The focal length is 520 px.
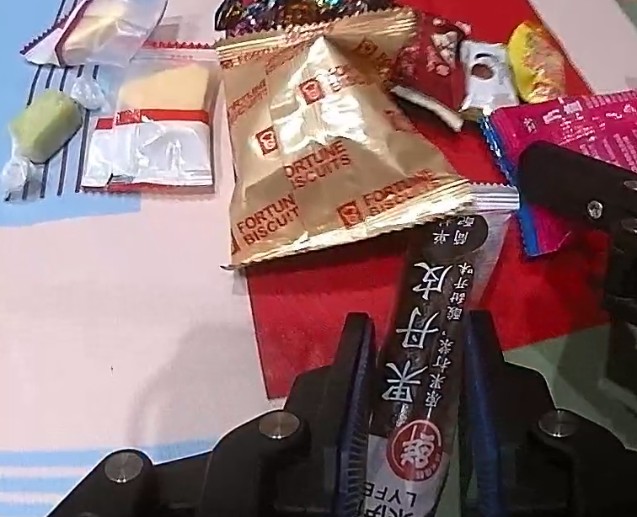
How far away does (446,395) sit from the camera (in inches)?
4.21

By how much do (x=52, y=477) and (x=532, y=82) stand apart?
20.5 cm

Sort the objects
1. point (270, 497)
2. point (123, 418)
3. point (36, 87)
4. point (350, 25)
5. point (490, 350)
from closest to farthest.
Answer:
point (270, 497) < point (490, 350) < point (123, 418) < point (350, 25) < point (36, 87)

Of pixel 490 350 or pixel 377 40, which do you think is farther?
pixel 377 40

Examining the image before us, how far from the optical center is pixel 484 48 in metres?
0.191

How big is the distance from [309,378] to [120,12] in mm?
155

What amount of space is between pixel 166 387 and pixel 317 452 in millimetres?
64

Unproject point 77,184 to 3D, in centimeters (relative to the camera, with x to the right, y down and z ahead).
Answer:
(-7.9, -2.1, 15.4)

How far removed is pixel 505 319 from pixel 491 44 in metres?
0.118

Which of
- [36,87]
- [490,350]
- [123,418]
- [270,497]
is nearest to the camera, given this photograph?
[270,497]

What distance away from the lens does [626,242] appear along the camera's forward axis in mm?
84

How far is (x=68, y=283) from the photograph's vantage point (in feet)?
0.455

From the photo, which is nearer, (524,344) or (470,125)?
(524,344)

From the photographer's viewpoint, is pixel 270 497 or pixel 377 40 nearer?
pixel 270 497

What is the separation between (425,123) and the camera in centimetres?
17.8

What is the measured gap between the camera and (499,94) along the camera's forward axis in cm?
17.8

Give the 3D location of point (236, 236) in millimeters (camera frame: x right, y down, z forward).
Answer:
(-23, -6, 141)

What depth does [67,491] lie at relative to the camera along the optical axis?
112 millimetres

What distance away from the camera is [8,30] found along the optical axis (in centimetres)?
18.7

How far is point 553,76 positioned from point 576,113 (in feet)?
0.135

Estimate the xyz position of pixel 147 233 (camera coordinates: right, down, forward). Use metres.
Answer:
(-0.051, -0.006, 0.149)

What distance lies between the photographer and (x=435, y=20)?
0.592ft

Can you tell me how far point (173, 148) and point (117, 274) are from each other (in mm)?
43
